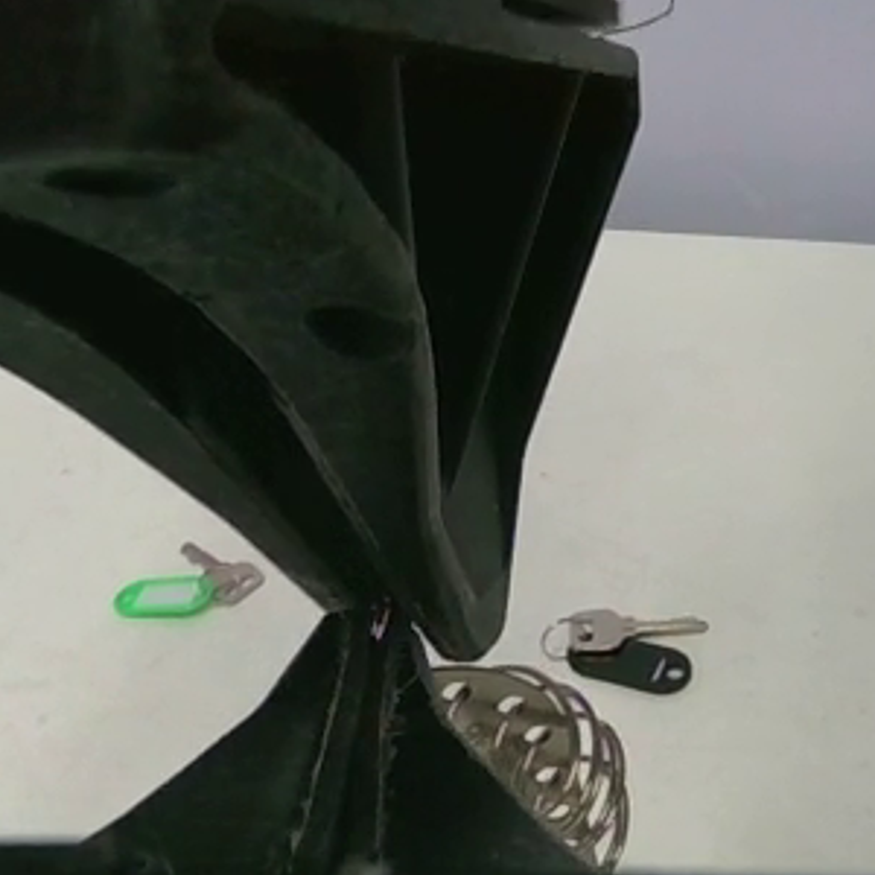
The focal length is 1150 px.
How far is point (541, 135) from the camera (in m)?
0.12
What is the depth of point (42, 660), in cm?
50.5
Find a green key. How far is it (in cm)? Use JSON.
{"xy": [147, 599], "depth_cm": 51.8}
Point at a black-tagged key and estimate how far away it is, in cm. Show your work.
Pixel: (646, 666)
Opposite edges: (581, 650), (688, 677)
Size in the image = sqrt((688 - 581)**2 + (677 - 650)**2) = 110 px
Real size ~ 4.2 cm
Depth = focal length * real size / size in the image = 1150 * 4.2 / 110 = 43.9 cm
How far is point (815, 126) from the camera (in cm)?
64.4
